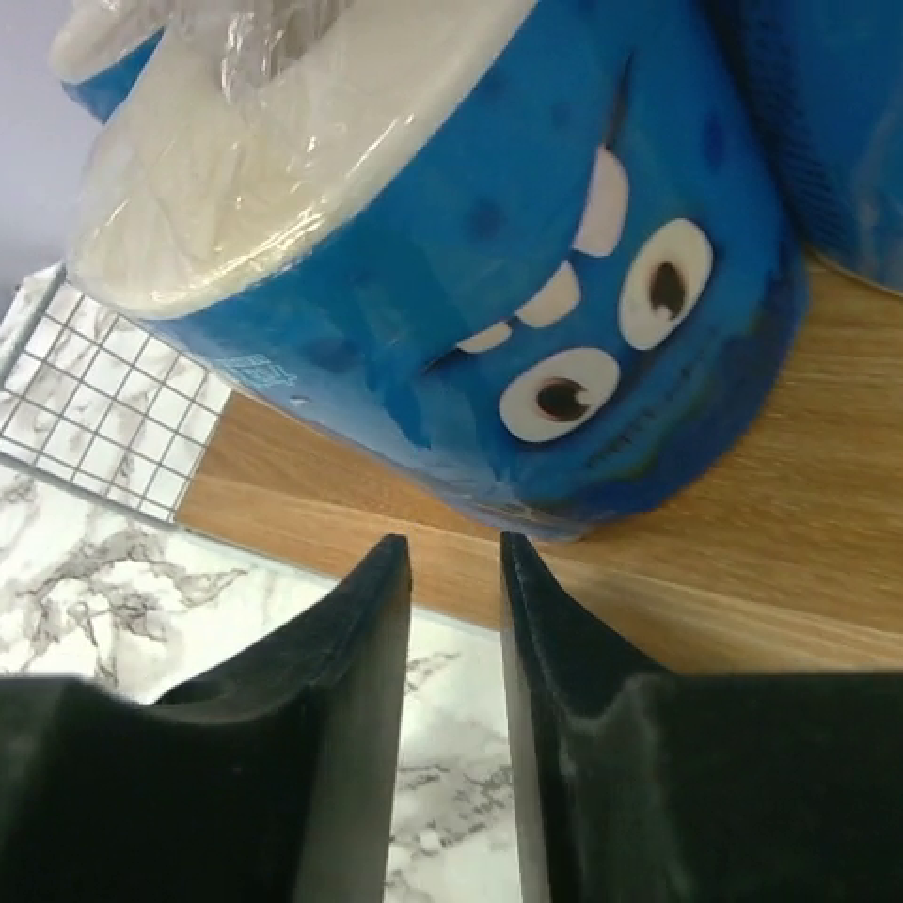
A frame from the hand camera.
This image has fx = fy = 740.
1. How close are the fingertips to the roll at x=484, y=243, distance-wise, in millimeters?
About 71mm
